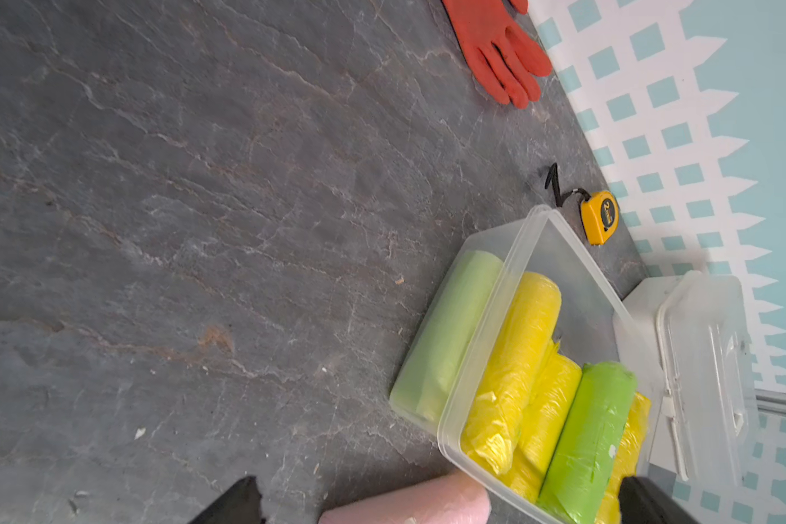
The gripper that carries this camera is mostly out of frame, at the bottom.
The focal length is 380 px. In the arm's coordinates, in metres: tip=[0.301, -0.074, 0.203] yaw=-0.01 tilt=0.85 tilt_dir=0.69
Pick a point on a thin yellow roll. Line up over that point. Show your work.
Thin yellow roll: at (522, 345)
Going straight down, the gripper lands at: (241, 385)
Offset right in the picture ≈ 0.165 m
Offset up in the picture ≈ 0.019 m
Picture right, in the arm's axes = (cos(yaw), sin(yaw)) = (cos(-0.01), sin(-0.01)) = (1.000, -0.010)
Picture up, in the arm's axes = (-sin(yaw), cos(yaw)) = (0.010, 1.000)
Move = offset right × picture right + offset up × picture up = 0.165 × (1.000, -0.010) + 0.019 × (0.010, 1.000) = (0.165, 0.017) m
Target = tip + move = (0.301, -0.074) + (0.165, 0.017) = (0.466, -0.057) m
Distance to move = √(0.165² + 0.017²) = 0.166 m
Lined up before the move (within 0.02 m)? 0.166 ≥ 0.02, so no
